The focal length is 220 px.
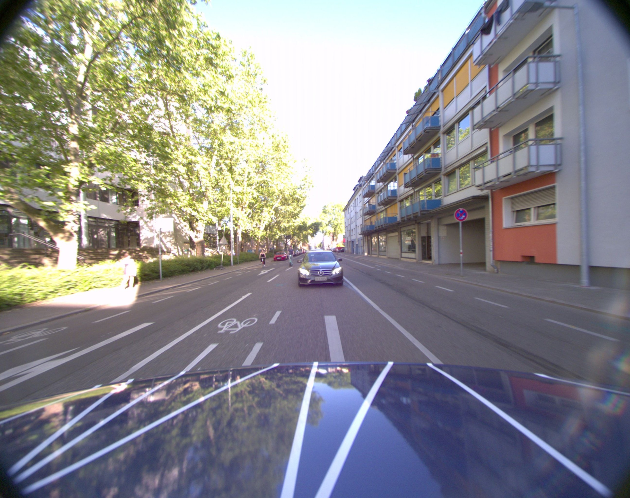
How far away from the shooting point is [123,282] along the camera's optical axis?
936cm

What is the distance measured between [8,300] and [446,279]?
15708 mm

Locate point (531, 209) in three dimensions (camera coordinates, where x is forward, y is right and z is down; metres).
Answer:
(8.81, 8.59, -1.68)

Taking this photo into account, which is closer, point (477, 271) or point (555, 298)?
point (555, 298)

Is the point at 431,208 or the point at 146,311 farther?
the point at 431,208

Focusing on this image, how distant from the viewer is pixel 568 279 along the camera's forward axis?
7.48 metres

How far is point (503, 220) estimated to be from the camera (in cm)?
981

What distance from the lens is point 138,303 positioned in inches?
321

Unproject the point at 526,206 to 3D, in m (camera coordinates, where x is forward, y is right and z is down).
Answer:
(9.04, 8.58, -1.85)

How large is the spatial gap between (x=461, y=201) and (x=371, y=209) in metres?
18.0

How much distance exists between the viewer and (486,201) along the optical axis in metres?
10.5

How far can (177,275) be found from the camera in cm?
1423

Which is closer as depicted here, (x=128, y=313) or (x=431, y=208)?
(x=128, y=313)

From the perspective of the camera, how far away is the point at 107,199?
77.2 feet

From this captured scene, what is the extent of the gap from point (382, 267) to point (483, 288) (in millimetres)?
9811

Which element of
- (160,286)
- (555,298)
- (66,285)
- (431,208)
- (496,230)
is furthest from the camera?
(431,208)

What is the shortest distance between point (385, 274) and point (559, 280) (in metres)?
7.06

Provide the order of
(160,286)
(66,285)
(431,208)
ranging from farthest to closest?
(431,208) → (160,286) → (66,285)

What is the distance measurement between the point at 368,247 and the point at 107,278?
32.4m

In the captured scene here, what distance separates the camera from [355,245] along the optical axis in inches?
1955

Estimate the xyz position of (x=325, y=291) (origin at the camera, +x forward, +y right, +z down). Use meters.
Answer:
(8.63, 0.35, 1.54)

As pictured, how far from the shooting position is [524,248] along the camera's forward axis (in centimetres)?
885

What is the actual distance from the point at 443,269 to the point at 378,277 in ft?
15.5
